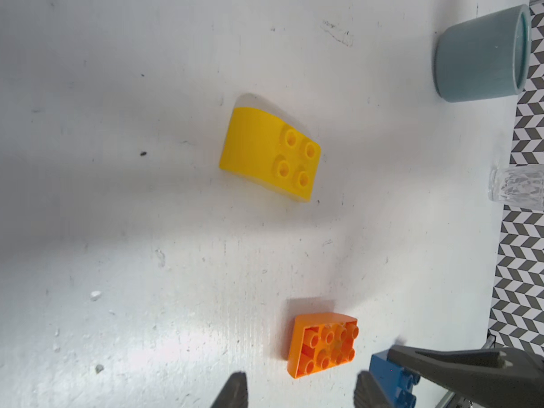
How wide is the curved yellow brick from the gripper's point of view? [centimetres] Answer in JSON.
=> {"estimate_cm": 3.5}
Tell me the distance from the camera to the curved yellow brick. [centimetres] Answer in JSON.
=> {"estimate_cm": 16.2}
